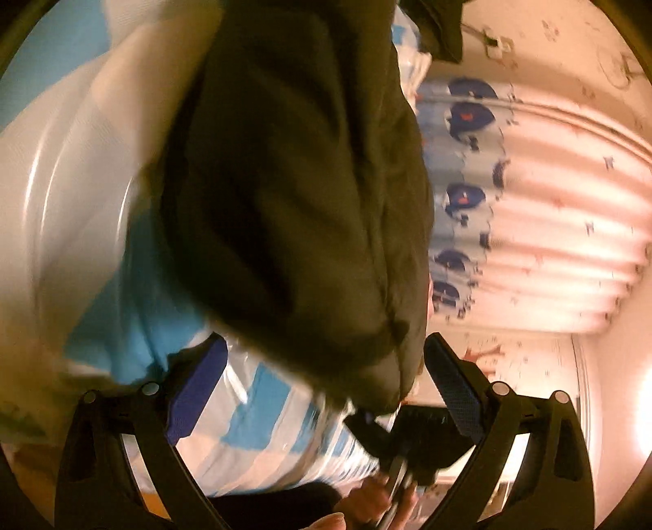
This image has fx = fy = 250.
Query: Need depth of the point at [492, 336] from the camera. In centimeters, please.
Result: 178.4 cm or so.
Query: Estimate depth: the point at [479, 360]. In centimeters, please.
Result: 169.9 cm, roughly.
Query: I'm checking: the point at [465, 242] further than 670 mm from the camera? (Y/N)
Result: Y
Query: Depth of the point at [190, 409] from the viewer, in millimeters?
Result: The depth is 72 mm.
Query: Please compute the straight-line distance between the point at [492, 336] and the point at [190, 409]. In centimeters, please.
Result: The distance is about 237.1 cm.
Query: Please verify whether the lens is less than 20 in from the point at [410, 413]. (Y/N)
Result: Y
